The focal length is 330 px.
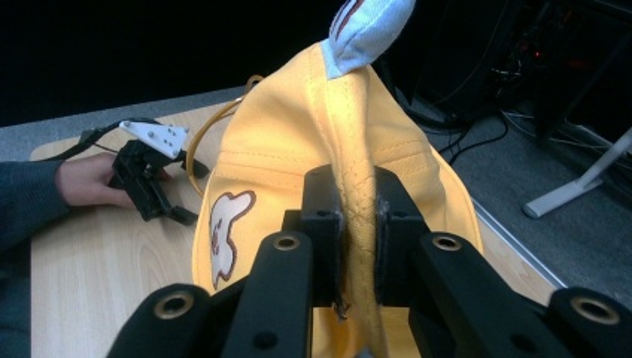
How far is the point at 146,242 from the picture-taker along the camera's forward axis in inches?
17.44

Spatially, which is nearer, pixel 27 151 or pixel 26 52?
pixel 26 52

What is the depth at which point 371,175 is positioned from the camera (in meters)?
0.093

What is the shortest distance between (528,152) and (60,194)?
75.48 inches

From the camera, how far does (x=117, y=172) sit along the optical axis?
0.413 metres

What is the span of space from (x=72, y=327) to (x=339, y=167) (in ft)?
1.386

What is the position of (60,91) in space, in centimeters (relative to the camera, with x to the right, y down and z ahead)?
(-109.0, -37.1, 137.3)

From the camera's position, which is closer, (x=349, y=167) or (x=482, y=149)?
(x=349, y=167)

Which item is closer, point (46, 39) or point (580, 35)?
point (46, 39)

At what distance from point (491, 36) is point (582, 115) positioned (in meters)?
1.055

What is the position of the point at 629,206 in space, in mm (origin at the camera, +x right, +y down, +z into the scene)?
(1437, 128, 1473)

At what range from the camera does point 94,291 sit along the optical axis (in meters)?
0.391

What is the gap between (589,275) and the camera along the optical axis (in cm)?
121.0

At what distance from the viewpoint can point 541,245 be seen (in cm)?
128.1

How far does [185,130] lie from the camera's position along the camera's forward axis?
438 mm

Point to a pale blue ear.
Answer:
[370,26]

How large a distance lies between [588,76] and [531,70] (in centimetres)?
42.9

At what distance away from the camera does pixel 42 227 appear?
0.444m
